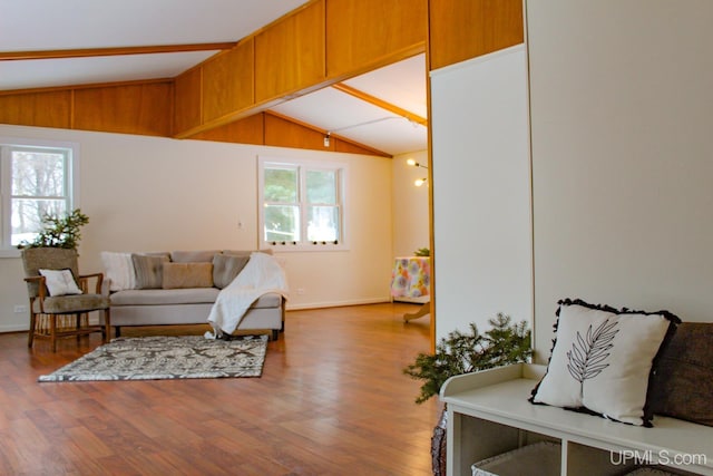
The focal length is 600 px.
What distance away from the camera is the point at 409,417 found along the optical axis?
323cm

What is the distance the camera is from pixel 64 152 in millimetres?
7266

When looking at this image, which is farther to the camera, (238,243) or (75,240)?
(238,243)

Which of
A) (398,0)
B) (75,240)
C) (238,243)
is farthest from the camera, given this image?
(238,243)

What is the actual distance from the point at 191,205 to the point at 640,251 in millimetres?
6939

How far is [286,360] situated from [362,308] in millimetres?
4133

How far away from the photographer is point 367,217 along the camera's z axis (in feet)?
31.7

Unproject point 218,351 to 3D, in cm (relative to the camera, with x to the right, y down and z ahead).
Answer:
(-122, 101, 530)

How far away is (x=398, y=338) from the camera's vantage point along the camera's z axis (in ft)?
19.9

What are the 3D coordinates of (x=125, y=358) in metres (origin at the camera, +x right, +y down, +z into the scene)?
(-1.94, 1.01, 5.02)

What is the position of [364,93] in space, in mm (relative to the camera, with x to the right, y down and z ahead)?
(103, -1781, 7359)

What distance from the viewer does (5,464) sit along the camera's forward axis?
8.38ft

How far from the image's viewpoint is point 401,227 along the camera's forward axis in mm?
9781

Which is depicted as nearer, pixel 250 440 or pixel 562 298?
pixel 562 298

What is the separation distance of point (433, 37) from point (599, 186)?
2121mm

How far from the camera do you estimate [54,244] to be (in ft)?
21.4

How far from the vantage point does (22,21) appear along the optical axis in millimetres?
4680

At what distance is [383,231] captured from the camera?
32.4 ft

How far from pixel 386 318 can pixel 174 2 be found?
4547mm

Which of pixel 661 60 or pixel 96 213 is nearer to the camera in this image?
pixel 661 60

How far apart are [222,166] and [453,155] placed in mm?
5419

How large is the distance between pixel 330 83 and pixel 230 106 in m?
1.83

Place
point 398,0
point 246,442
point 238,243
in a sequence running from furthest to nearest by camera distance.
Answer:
point 238,243, point 398,0, point 246,442
